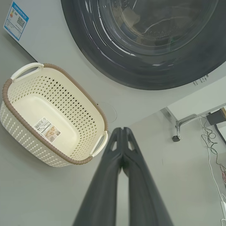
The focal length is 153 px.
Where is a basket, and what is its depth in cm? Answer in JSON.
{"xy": [62, 97], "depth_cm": 54.1}
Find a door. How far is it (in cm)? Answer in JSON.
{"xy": [109, 63], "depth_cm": 46.6}
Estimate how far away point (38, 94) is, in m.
0.527
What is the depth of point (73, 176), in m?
0.512
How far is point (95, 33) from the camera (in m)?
0.440
